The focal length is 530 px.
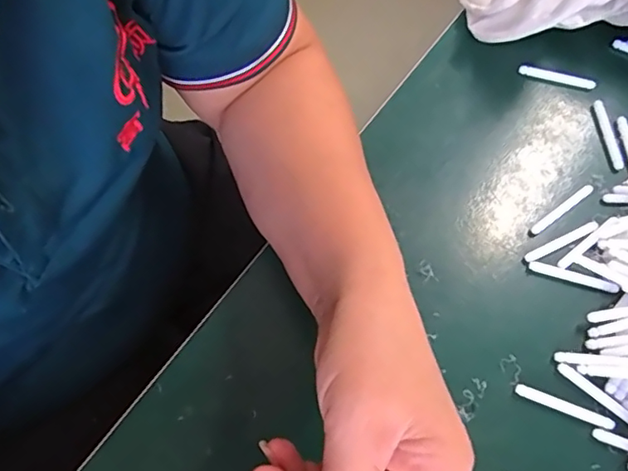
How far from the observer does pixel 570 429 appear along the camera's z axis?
1.042 ft

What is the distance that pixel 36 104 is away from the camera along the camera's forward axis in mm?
207

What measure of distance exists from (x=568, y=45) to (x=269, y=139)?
0.279m

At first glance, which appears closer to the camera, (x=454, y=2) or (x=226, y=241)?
(x=226, y=241)

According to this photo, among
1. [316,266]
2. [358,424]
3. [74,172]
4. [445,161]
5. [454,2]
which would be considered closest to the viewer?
[358,424]

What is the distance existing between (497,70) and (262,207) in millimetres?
235

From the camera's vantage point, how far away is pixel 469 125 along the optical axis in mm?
397

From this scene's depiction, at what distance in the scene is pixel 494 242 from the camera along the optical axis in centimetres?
36.0

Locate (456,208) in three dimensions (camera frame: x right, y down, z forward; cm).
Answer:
(10.0, -1.9, 36.9)

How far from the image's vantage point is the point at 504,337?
33.4 cm

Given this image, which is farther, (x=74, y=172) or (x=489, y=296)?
(x=489, y=296)

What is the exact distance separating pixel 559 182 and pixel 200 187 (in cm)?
30.2

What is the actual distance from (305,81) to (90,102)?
147mm

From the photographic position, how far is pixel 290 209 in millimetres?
290

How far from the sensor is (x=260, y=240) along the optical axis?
489 millimetres

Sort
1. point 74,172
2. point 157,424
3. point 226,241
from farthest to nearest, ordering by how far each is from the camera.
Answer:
point 226,241 → point 157,424 → point 74,172

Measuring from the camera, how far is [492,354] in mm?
330

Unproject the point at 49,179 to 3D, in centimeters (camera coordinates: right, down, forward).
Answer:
(-11.5, -2.4, 22.8)

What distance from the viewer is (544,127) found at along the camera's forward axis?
398mm

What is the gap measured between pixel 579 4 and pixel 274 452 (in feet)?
1.113

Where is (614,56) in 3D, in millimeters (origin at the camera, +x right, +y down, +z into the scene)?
(248, -147, 434)

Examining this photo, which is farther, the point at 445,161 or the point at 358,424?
the point at 445,161

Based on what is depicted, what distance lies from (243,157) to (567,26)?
0.911 feet
